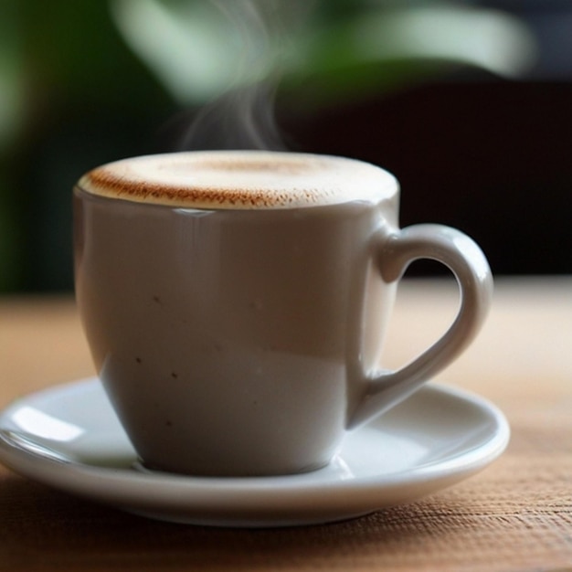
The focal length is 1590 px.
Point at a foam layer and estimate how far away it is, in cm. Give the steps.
Pixel: (239, 178)
Edge pixels: (80, 181), (396, 184)
Size in pixels = √((396 - 80)² + (184 - 181)²) = 316 px
Actual size ≈ 8.3 cm
Depth = focal length · actual size / size in pixels = 1590 · 8.3 / 316 = 41.8 cm
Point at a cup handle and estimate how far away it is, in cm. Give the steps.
Pixel: (460, 327)
Edge pixels: (354, 428), (456, 230)
Size in pixels = √((456 - 354)² + (428 - 230)²) = 223 px
Actual size ≈ 5.8 cm
Depth = focal length · actual size / size in pixels = 1590 · 5.8 / 223 = 41.4 cm
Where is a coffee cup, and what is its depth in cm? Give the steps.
Pixel: (253, 304)
Edge pixels: (78, 301), (487, 308)
Size in pixels = √((487 - 78)² + (308 - 301)²) = 409 px
Actual size ≈ 10.6 cm
Depth = focal length · actual size / size in pixels = 1590 · 10.6 / 409 = 41.2 cm
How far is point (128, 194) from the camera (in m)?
0.405
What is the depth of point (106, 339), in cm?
42.0
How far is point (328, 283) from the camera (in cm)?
40.7
